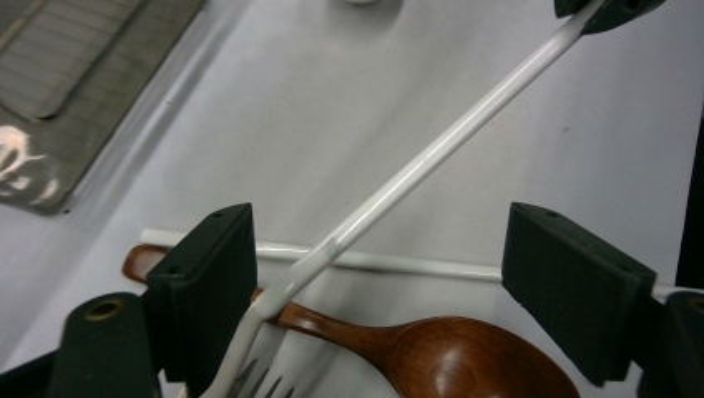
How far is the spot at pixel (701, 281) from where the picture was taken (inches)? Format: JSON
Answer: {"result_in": 6.0}
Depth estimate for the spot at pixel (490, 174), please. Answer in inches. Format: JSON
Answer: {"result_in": 6.6}
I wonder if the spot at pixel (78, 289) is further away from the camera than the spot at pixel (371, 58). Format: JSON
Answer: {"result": false}
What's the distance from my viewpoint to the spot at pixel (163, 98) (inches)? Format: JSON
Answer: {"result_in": 7.4}
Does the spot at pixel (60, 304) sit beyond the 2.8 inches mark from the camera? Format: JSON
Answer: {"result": true}
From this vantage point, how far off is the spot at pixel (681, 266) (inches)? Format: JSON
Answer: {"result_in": 6.0}
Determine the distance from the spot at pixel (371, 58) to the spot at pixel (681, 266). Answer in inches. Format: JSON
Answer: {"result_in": 6.7}
